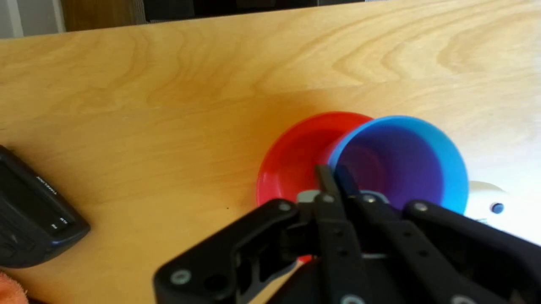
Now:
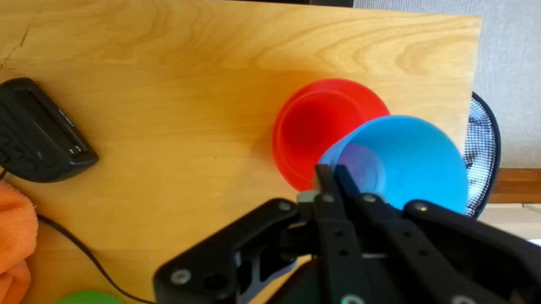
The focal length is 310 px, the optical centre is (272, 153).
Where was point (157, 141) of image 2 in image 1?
[156, 197]
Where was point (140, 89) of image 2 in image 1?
[129, 139]
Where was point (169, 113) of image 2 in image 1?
[166, 162]
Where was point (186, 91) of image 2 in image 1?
[182, 133]
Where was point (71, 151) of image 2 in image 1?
[53, 226]
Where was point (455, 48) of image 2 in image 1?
[516, 31]
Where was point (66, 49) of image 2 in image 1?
[38, 104]
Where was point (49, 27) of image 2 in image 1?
[16, 82]
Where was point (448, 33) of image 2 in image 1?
[504, 12]
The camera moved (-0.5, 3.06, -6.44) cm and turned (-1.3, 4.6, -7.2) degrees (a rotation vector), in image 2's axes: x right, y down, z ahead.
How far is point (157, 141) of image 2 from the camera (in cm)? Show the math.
Same point in image 1: (156, 197)
Lens distortion: small
With the camera's turn undone = (156, 197) rotated by (1.3, -4.6, 7.2) degrees = (123, 174)
Parallax in x = 123 - 157 = -34 px
Pixels from centre = 123 - 272 = -149 px
Depth = (focal length * move right - pixels from centre * move ahead) / parallax = (310 * (-0.5) - (-149) * (-6.44)) / (-34) = (-155 - 959.56) / (-34) = -1114.56 / (-34) = 32.8 cm
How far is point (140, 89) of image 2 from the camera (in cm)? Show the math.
Same point in image 1: (129, 139)
Lens distortion: small
With the camera's turn undone = (129, 139) rotated by (1.3, -4.6, 7.2) degrees = (101, 111)
Parallax in x = 101 - 140 = -39 px
Pixels from centre = 101 - 272 = -171 px
Depth = (focal length * move right - pixels from centre * move ahead) / parallax = (310 * (-0.5) - (-171) * (-6.44)) / (-39) = (-155 - 1101.24) / (-39) = -1256.24 / (-39) = 32.2 cm
